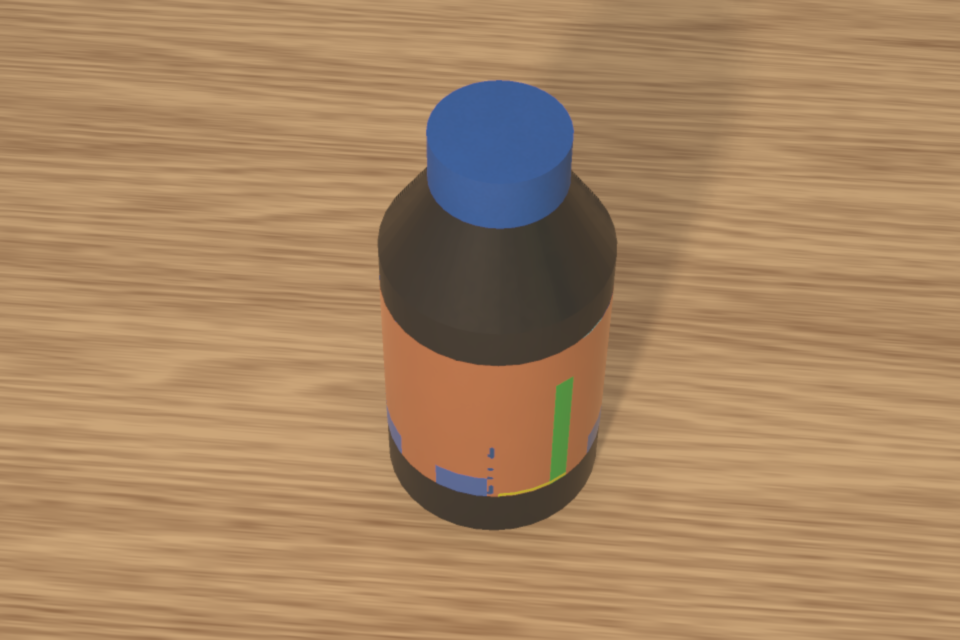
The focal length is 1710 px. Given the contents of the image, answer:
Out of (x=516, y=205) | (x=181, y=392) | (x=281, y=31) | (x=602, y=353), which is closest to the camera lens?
(x=516, y=205)

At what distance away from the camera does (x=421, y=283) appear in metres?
0.359

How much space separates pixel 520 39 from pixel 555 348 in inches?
7.38

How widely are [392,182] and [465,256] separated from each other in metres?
0.141

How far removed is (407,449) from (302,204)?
105mm

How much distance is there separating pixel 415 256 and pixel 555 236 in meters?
0.030

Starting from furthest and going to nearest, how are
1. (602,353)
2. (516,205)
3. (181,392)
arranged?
(181,392), (602,353), (516,205)

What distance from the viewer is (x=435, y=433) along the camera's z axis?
39.1 centimetres

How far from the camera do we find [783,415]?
1.438 ft

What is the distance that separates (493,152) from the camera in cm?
34.4

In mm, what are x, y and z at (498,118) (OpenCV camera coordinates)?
(4, -41, 350)

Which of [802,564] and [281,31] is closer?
[802,564]

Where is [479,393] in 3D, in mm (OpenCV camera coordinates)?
(0, 16, 373)

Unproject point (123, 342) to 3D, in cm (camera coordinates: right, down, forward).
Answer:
(-9.4, 0.6, 45.2)

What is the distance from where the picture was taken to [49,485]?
16.64 inches

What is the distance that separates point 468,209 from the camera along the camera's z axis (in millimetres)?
346

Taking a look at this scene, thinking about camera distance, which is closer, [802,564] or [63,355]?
[802,564]

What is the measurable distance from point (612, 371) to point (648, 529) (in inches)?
1.92

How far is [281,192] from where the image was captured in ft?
1.597

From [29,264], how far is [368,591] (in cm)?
14.1

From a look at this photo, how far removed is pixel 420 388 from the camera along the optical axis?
38.1cm

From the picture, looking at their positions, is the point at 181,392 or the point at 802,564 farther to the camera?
the point at 181,392

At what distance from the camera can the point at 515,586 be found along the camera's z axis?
406 mm
